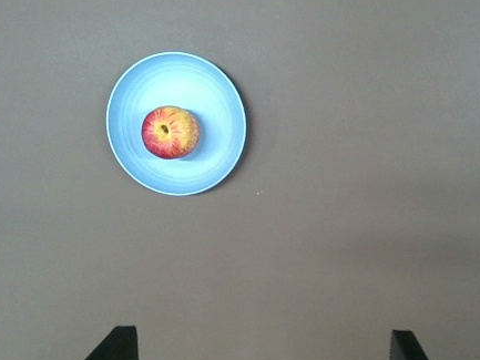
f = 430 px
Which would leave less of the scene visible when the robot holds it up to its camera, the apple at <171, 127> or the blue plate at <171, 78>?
The blue plate
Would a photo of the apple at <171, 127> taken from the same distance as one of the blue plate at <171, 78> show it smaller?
Yes
